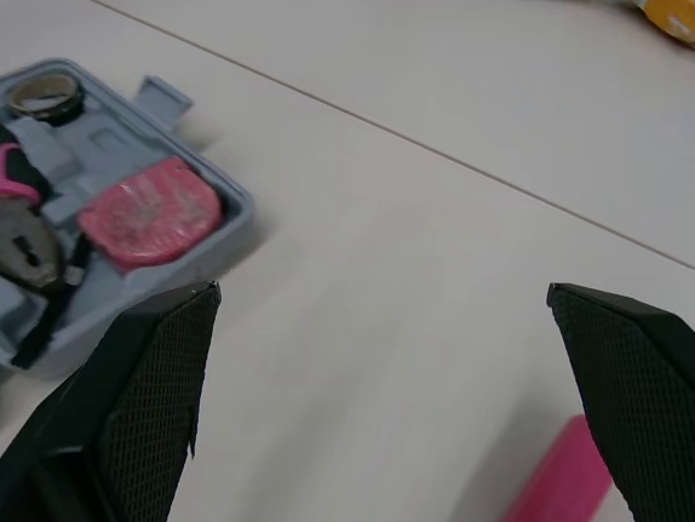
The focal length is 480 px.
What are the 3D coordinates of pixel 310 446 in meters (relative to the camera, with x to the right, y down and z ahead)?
(-0.013, 0.066, 0.170)

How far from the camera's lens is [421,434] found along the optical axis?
17.3 cm

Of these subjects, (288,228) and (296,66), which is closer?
(288,228)

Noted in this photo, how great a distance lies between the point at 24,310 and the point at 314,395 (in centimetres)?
11.9

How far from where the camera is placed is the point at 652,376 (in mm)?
70

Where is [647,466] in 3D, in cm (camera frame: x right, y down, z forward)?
(4.5, 3.1, 7.1)

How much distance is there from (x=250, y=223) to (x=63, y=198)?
0.095 meters

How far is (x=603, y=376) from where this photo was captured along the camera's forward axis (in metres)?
0.084

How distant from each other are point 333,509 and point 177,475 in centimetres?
9.6

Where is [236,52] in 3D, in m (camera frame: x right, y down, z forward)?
(-0.079, -0.149, 0.335)

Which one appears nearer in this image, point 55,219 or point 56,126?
point 55,219

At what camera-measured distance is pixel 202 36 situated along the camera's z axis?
1.141 ft

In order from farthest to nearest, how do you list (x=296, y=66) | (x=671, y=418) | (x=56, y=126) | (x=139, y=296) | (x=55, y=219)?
(x=296, y=66) → (x=56, y=126) → (x=55, y=219) → (x=139, y=296) → (x=671, y=418)

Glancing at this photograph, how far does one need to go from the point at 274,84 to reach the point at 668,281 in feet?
0.825

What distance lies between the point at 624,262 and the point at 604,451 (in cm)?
16.7

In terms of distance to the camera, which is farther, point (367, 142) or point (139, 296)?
point (367, 142)

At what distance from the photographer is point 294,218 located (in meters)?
0.233

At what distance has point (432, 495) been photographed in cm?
16.0

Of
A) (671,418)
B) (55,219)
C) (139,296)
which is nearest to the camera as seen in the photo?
(671,418)

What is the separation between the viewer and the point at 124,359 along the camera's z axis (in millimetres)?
66

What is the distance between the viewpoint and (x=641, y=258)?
22.4cm

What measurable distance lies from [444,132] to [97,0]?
31.9 cm

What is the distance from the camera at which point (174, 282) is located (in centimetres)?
19.7
